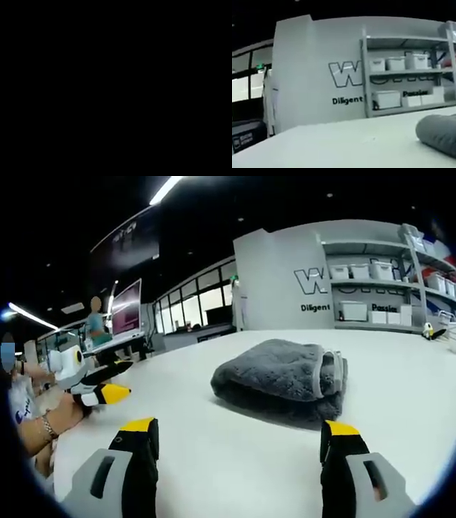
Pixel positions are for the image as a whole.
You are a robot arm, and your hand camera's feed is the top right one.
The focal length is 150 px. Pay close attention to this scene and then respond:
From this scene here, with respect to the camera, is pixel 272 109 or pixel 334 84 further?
pixel 334 84

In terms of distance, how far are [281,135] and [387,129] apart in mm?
532

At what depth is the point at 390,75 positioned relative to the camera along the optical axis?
107.72 inches

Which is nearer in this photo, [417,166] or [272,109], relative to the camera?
[417,166]

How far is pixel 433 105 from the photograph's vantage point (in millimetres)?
2127

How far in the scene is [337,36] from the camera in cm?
290.1

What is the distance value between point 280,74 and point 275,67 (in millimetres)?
181

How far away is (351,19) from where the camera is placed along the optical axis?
9.722ft

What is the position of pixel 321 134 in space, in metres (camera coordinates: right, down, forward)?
(-0.106, 0.213, 0.653)

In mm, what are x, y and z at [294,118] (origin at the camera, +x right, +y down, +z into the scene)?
(-918, 563, 2625)

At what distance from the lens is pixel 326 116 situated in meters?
2.712

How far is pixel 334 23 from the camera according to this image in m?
2.940

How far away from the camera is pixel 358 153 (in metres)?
0.331

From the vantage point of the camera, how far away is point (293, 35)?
279.4cm

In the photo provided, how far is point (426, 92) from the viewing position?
2688mm

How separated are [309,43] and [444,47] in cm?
268.7

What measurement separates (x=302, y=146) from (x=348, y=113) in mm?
2282

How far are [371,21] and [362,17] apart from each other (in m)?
0.197

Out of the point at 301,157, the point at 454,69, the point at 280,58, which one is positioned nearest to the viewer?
the point at 301,157

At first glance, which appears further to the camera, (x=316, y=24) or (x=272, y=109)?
(x=316, y=24)

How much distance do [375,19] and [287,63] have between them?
6.232 feet

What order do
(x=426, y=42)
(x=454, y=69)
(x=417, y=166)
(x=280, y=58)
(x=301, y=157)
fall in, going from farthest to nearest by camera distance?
(x=280, y=58) > (x=426, y=42) > (x=454, y=69) > (x=301, y=157) > (x=417, y=166)

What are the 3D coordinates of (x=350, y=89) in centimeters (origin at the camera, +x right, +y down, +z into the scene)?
(12.3, 10.3, 275.9)
